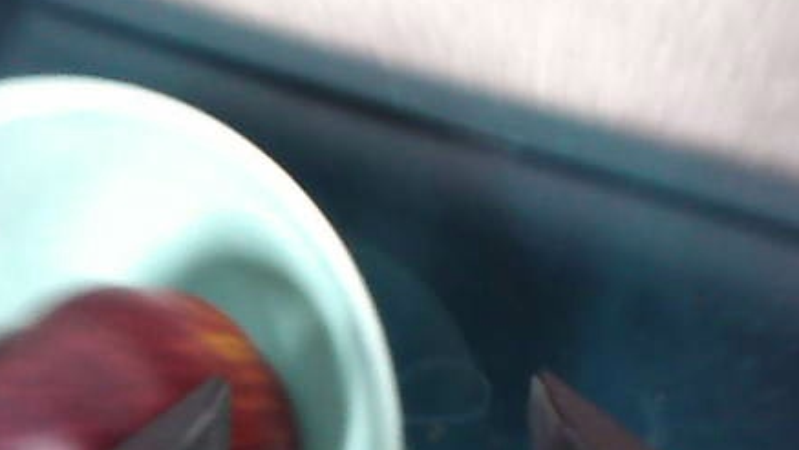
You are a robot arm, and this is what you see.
### Lateral offset, tool tip to the red-orange apple? Spell it out.
left five centimetres

### Work out how far left or right the dark tray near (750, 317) is from the claw. Spell it out.
right seven centimetres

### I want to know how far the dark tray is from the camera. Spell it out.
sixteen centimetres

### Looking down the gripper's axis, how far ahead of the tips is the red-orange apple? Spell it out.
one centimetre

